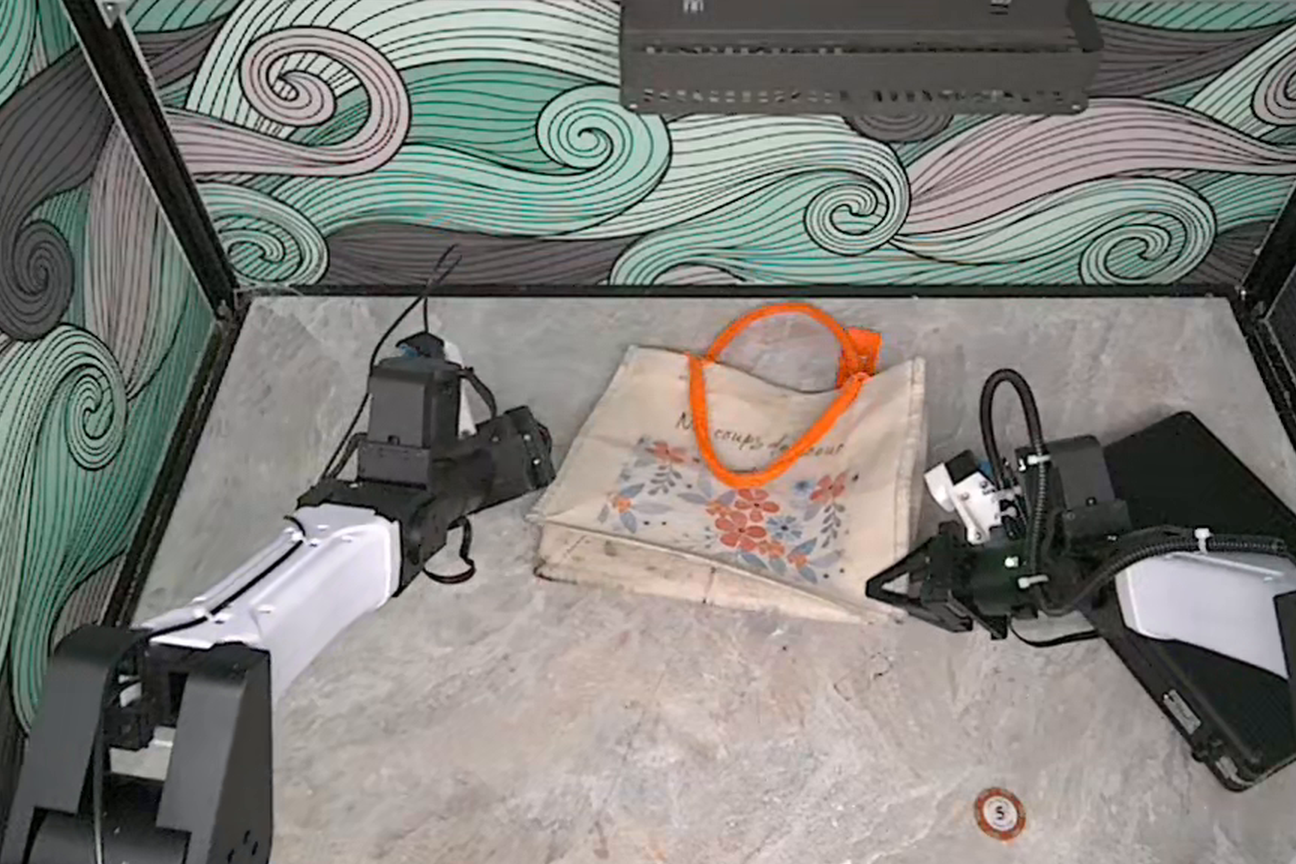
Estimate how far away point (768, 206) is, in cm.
120.7
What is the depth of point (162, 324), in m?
1.16
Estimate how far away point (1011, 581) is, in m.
0.83
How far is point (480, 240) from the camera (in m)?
1.24
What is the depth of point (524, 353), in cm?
120.9
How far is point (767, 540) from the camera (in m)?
0.98
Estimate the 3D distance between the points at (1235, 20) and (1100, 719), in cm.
65.6
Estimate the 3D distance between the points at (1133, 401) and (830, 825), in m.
0.56
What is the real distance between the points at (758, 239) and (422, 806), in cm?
68.0
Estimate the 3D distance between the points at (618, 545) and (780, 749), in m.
0.22
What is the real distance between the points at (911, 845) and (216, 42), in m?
0.95
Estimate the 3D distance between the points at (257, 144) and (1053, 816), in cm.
99.1
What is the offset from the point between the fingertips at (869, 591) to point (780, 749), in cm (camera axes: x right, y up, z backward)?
-7.8, -12.5, 2.9
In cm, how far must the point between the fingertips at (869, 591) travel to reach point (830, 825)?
19.0
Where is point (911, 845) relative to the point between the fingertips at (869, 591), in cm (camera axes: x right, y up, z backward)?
1.9, -18.1, 8.4
